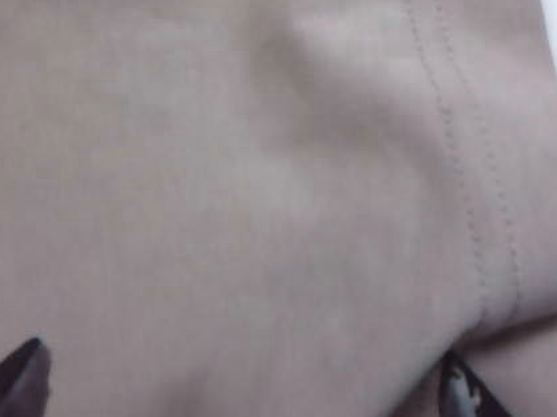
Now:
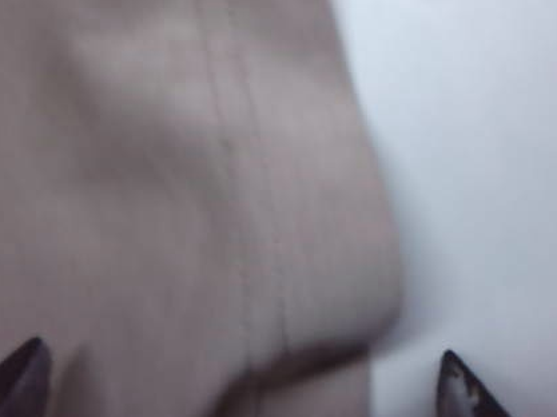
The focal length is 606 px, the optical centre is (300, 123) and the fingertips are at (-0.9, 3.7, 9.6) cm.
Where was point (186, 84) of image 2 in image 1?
[398, 59]
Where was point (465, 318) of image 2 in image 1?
out of view
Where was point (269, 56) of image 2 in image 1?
[472, 36]
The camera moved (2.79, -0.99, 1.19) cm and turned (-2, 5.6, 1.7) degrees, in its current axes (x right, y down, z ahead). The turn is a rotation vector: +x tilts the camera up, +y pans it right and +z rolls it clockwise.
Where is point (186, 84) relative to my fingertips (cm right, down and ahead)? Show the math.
Same point in image 1: (398, 59)
Lens distortion: small
Corrected for the turn = (398, 59) rotated by (2, -5.6, -1.7) degrees = (336, 36)
Parallax in x = 336 - 186 = 150 px
Pixels from centre = 336 - 300 = 36 px
Depth = (focal length * move right - pixels from centre * move ahead) / parallax = (606 * 2.79 - 36 * 1.19) / 150 = (1690.74 - 42.84) / 150 = 1647.9 / 150 = 11.0 cm
Right of the camera = (x - centre x) * depth / focal length = (186 - 300) * 11.0 / 606 = -2.1 cm
Down from the camera = (y - centre y) * depth / focal length = (84 - 123) * 11.0 / 606 = -0.7 cm
Offset = (right, down, depth) - fingertips = (-2.1, -0.7, 11.0) - (-0.9, 3.7, 9.6) = (-1.2, -4.4, 1.4) cm
If I closed now, would that point be between the fingertips? no
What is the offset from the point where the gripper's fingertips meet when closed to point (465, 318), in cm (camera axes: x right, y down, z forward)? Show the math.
Same point in image 1: out of view, so can't triangulate
Depth by eye ~ 10.6 cm
Right of the camera = (x - centre x) * depth / focal length = (465 - 300) * 10.6 / 606 = 2.9 cm
Down from the camera = (y - centre y) * depth / focal length = (318 - 123) * 10.6 / 606 = 3.4 cm
Offset = (right, down, depth) - fingertips = (2.9, 3.4, 10.6) - (-0.9, 3.7, 9.6) = (3.8, -0.3, 1.0) cm
If I closed now, would that point be between the fingertips? maybe
